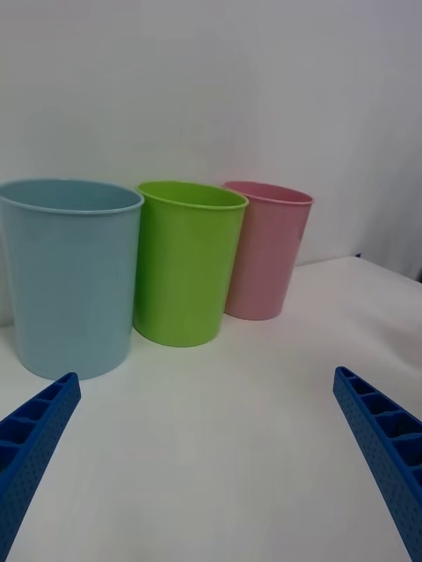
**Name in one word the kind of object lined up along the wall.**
Bins

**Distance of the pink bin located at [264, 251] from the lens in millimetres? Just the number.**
585

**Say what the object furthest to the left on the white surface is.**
It is a light blue bin.

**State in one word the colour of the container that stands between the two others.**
Green

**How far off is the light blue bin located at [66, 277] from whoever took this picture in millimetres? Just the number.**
379

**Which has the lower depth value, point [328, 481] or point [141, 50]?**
point [328, 481]

